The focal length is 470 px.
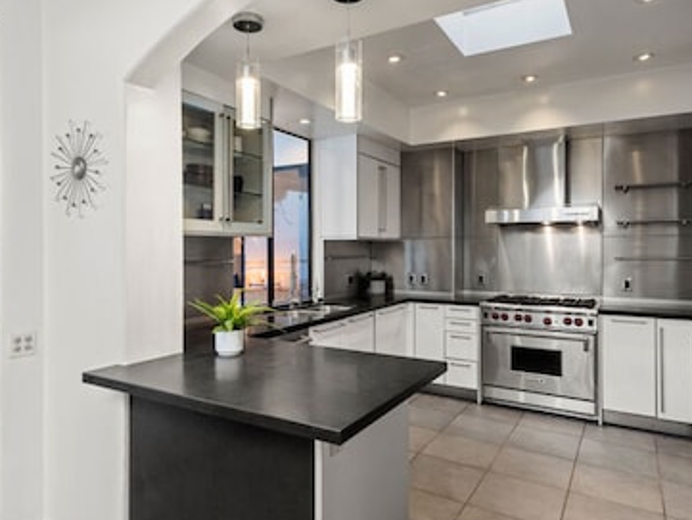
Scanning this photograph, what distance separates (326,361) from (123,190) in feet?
3.85

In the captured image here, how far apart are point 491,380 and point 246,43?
3.65 metres

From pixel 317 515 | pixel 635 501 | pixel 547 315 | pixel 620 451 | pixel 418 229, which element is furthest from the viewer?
pixel 418 229

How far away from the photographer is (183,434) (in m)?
1.83

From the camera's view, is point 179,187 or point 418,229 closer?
point 179,187

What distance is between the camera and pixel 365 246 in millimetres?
5552

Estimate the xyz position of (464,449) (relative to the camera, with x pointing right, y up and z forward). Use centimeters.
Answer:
(87, -140, 355)

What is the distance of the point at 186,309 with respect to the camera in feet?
9.95

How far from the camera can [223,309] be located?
228 cm

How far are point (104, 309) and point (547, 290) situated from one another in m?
4.29

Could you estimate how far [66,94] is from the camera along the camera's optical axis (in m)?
2.18

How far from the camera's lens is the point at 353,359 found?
7.18 feet

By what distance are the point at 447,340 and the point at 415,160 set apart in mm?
2057

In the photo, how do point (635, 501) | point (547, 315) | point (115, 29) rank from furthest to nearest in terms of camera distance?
1. point (547, 315)
2. point (635, 501)
3. point (115, 29)

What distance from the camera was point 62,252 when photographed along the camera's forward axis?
221 centimetres

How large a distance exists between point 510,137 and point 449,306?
5.77 ft

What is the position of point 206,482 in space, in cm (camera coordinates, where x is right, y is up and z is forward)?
(-53, -83, 176)

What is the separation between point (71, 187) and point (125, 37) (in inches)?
28.8

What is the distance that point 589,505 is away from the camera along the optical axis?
9.21 feet

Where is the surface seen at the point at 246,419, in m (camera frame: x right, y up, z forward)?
(-0.32, -0.50, 1.49)

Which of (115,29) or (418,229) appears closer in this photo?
(115,29)

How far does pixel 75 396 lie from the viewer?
2.17m

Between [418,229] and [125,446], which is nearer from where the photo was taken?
[125,446]
